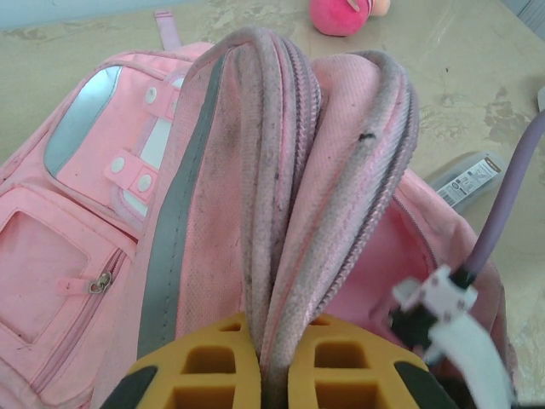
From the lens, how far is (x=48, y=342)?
0.255m

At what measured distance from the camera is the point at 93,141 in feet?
0.971

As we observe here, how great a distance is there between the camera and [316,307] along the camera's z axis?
0.067 metres

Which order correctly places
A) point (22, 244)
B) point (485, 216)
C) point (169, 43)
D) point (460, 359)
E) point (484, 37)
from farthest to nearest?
1. point (484, 37)
2. point (169, 43)
3. point (485, 216)
4. point (22, 244)
5. point (460, 359)

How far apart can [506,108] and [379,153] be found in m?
0.541

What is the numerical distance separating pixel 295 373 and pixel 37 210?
11.86 inches

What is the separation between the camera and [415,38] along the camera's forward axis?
534mm

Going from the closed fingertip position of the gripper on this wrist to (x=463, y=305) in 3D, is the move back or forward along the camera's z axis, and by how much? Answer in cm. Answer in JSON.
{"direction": "forward", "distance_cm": 5.9}

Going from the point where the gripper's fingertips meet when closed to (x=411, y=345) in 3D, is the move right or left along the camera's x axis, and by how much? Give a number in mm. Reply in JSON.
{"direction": "right", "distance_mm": 70}

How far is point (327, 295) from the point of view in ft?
0.222

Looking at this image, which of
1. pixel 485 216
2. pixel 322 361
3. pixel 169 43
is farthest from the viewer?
pixel 169 43

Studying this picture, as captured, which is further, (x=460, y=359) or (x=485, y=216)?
(x=485, y=216)

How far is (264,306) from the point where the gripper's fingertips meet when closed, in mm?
27

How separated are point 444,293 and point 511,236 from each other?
0.302 meters

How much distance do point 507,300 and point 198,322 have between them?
368 mm

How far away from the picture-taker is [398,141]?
0.071m

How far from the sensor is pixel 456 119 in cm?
46.0

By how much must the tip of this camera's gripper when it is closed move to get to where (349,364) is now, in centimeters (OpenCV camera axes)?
(1.6, 0.0, -2.3)

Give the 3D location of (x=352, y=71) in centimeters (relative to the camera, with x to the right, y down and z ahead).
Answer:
(2.0, -3.1, 7.9)

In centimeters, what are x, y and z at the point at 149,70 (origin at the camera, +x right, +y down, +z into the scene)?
(-10.5, -11.6, 28.9)

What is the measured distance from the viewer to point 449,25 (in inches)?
22.07

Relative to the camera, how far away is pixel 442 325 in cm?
15.5

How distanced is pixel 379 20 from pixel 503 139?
27.4 cm

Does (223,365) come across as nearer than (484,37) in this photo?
Yes

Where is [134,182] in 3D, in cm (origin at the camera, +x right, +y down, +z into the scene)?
(-11.3, -1.6, 27.9)

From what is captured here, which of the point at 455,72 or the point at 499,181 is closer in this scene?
the point at 499,181
